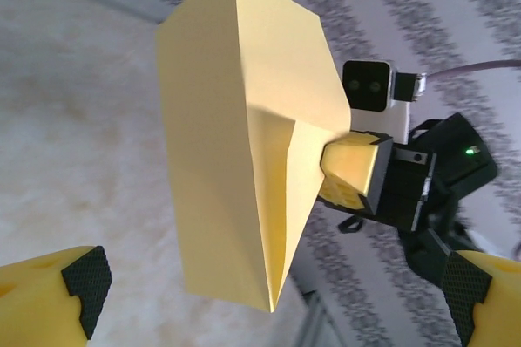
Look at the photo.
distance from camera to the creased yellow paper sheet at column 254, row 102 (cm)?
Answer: 17.6 cm
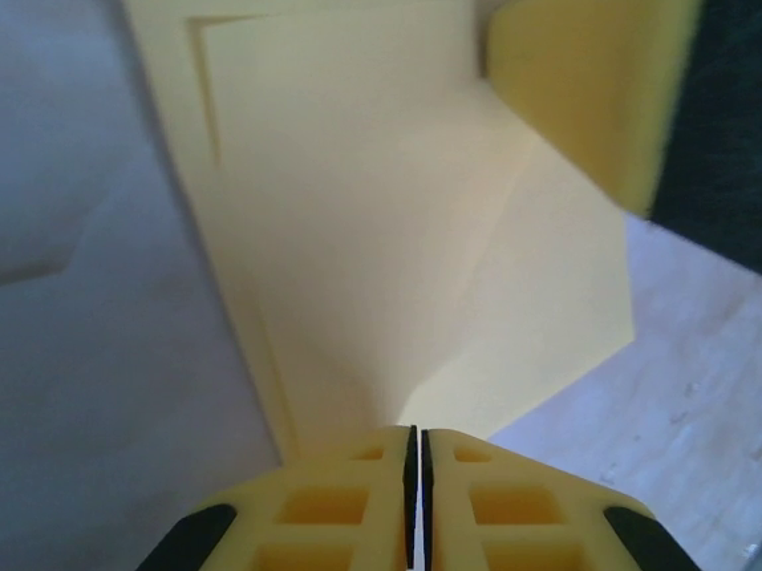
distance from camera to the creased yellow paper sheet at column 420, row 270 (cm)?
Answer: 10.1 cm
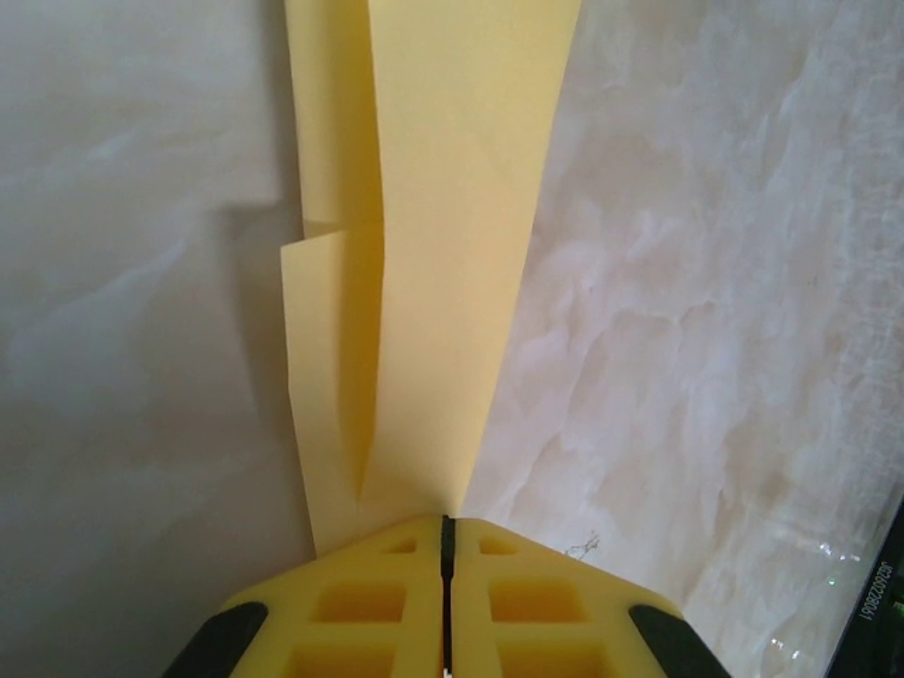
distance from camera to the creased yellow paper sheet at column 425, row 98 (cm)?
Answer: 7.9 cm
